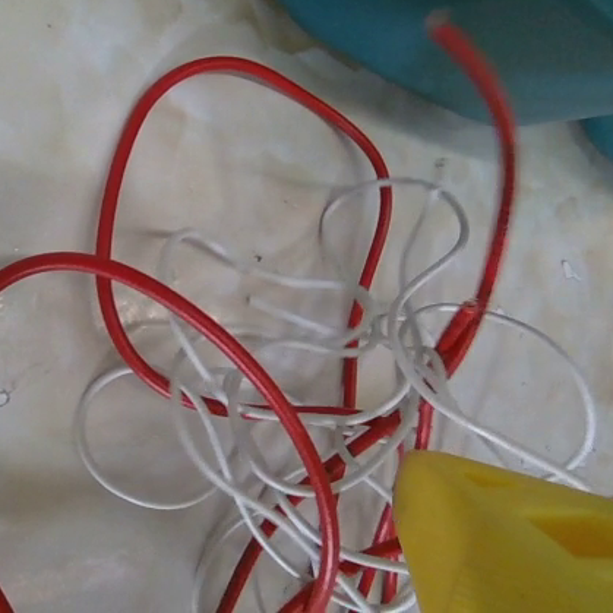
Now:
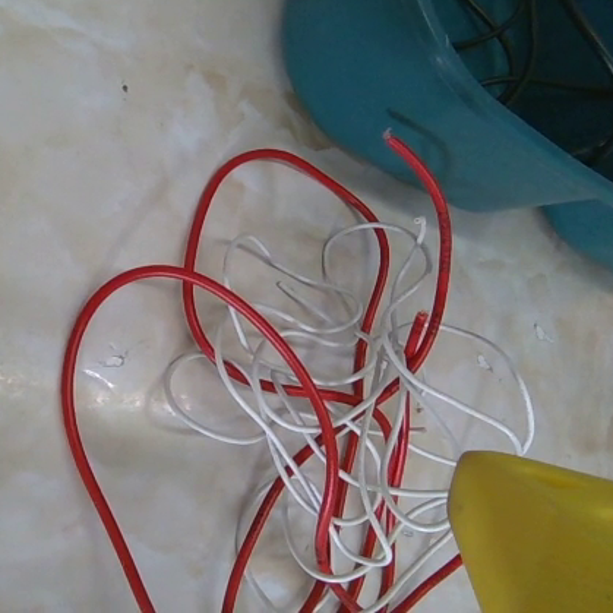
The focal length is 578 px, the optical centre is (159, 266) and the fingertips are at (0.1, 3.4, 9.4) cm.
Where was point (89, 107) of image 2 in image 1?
out of view
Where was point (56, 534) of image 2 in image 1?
out of view
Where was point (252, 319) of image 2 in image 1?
[207, 333]
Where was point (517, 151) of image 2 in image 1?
[598, 45]
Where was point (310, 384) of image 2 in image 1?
[299, 428]
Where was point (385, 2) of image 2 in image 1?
out of view
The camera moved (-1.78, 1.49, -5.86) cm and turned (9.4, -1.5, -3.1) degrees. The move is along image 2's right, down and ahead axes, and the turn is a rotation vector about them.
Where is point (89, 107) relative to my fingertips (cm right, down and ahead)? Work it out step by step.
Same point in image 1: out of view, so can't triangulate
Estimated depth: about 17.3 cm
Right of the camera = (x - centre x) * depth / focal length = (89 - 159) * 17.3 / 578 = -2.1 cm
Down from the camera = (y - centre y) * depth / focal length = (107 - 266) * 17.3 / 578 = -4.8 cm
Offset = (right, down, depth) - fingertips = (-2.1, -4.8, 17.3) - (0.1, 3.4, 9.4) = (-2.2, -8.2, 7.9) cm
Between the fingers? no
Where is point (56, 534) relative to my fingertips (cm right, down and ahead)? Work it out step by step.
Same point in image 1: out of view, so can't triangulate
Estimated depth: about 14.9 cm
Right of the camera = (x - centre x) * depth / focal length = (56 - 159) * 14.9 / 578 = -2.7 cm
Down from the camera = (y - centre y) * depth / focal length = (534 - 266) * 14.9 / 578 = 6.9 cm
Offset = (right, down, depth) - fingertips = (-2.7, 6.9, 14.9) - (0.1, 3.4, 9.4) = (-2.8, 3.5, 5.5) cm
Between the fingers? no
